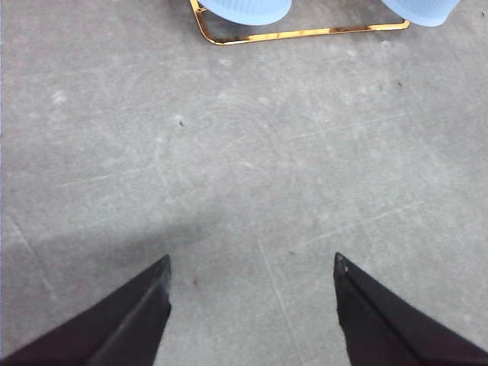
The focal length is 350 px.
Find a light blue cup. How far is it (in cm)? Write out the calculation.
Pixel: (242, 11)
Endpoints: (213, 12), (287, 12)
Apparent size = 287 - 213 = 74 px
Physical size ≈ 5.6 cm
Depth = focal length * physical size / apparent size = 350 * 5.6 / 74 = 26.5 cm
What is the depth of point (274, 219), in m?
0.248
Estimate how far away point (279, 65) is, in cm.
30.0
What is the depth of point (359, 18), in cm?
35.0
